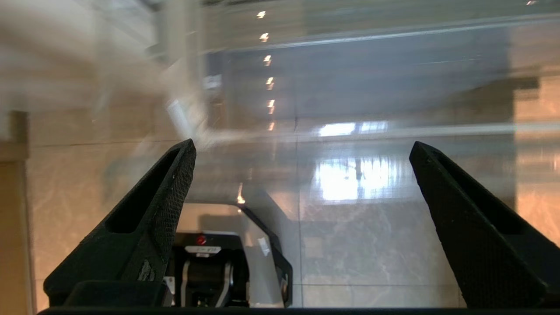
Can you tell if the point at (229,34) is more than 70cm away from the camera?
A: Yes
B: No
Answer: B
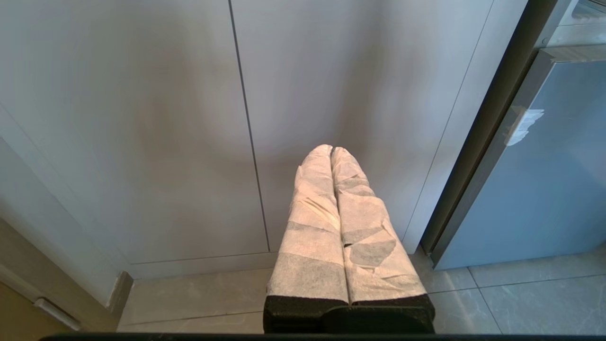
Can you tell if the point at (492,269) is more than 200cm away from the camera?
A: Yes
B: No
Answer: B
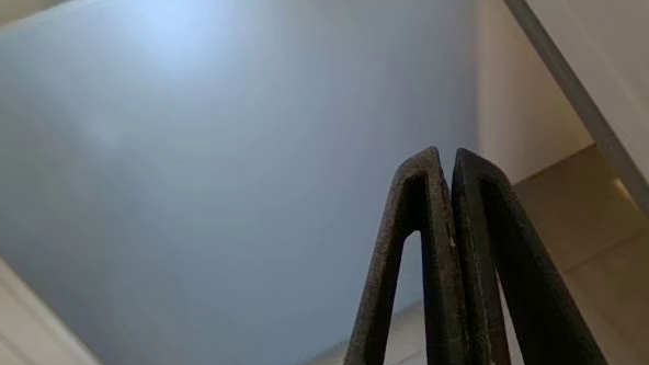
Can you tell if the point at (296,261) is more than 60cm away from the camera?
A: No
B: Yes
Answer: B
